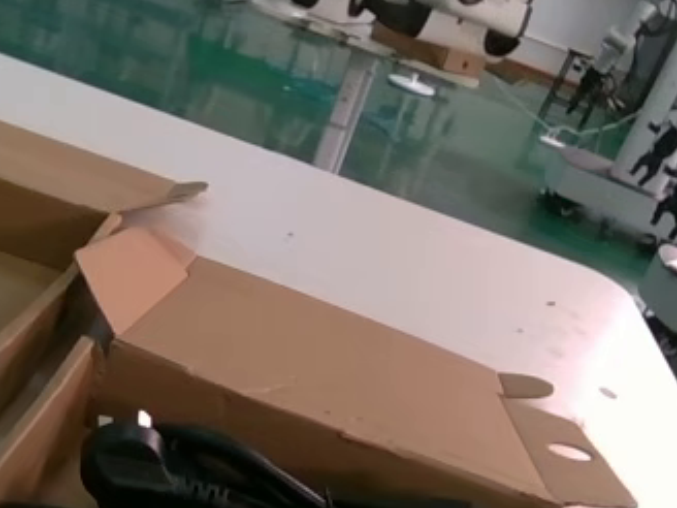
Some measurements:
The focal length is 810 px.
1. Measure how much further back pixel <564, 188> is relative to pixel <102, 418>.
2.7 metres
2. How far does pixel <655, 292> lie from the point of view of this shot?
2.3 metres
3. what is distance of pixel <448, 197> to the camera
3.1 metres
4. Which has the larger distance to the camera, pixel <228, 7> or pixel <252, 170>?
pixel <228, 7>
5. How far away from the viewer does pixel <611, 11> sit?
5.0 metres
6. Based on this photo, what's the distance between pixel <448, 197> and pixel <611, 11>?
2.5 metres
